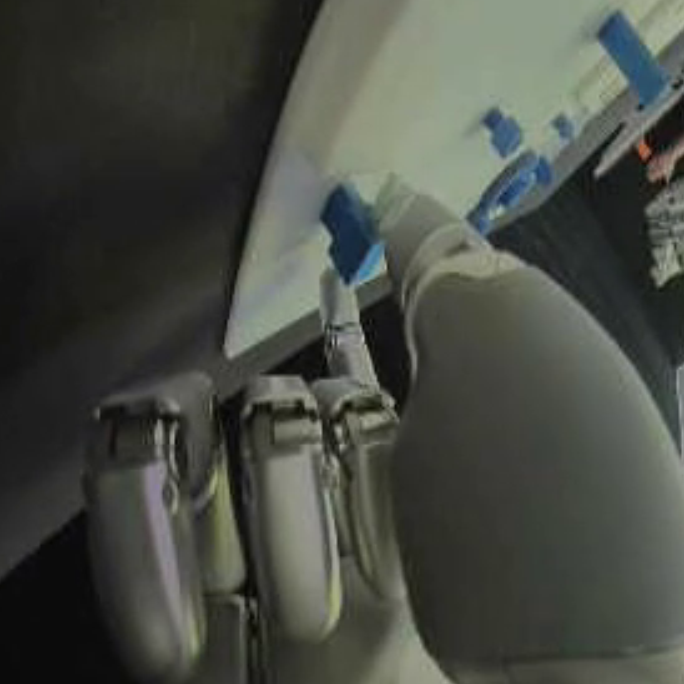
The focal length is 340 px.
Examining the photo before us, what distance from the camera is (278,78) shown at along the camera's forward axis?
0.08 metres

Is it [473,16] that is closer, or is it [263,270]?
[473,16]

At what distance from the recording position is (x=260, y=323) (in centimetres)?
17.4

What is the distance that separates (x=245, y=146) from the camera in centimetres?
9.1

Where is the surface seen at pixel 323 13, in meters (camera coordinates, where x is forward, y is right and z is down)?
(0.065, -0.008, -0.059)

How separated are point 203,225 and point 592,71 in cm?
24.9

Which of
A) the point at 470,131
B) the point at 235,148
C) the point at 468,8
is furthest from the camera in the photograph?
the point at 470,131

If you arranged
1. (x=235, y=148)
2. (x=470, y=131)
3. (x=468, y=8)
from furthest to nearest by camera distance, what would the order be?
(x=470, y=131) > (x=235, y=148) > (x=468, y=8)

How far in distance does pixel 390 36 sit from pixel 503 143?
71mm

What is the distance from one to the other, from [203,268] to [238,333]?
4.8 centimetres

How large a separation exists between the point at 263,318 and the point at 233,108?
0.334 ft

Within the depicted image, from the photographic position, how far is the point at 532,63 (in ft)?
0.32

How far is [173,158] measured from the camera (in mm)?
78

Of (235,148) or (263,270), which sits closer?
(235,148)

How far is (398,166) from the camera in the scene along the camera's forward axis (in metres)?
0.11

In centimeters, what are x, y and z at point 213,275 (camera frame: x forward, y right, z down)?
(12.8, -5.0, -2.0)

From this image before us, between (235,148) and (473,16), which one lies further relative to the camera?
(235,148)

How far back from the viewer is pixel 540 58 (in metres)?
0.10

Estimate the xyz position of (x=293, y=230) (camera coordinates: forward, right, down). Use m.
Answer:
(0.126, -0.019, -0.033)

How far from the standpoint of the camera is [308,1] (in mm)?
64

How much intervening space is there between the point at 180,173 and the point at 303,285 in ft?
0.31

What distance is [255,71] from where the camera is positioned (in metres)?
0.07

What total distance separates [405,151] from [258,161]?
0.05m
